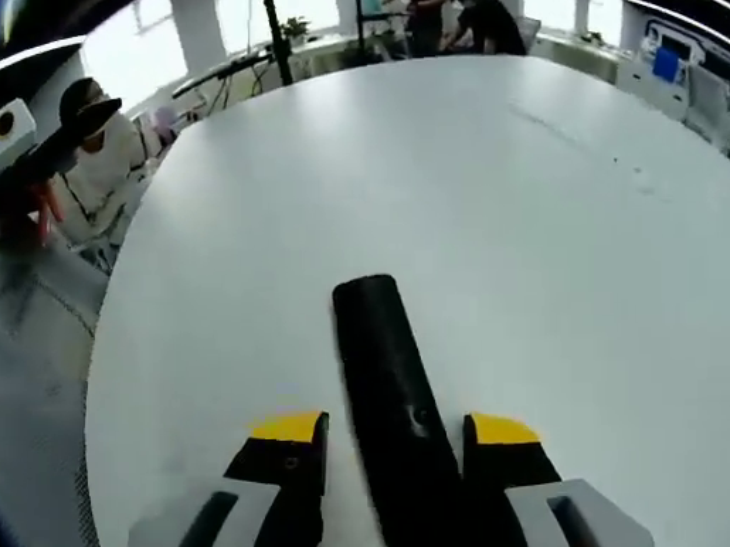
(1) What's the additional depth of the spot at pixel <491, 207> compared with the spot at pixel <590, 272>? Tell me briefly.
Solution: It's 5.6 cm deeper.
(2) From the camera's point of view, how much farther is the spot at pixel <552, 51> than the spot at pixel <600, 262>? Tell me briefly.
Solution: The gap is 155.8 cm.
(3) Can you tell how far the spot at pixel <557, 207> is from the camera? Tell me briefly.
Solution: That's 20.5 cm.
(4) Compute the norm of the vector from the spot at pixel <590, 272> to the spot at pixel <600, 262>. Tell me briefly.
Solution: My estimate is 1.6 cm.
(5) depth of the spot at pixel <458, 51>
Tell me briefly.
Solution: That's 169.0 cm.
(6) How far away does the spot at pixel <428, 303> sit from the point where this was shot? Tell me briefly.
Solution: Maybe 16.9 cm.
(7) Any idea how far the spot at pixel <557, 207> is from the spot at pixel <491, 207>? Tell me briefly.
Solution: 6.0 cm
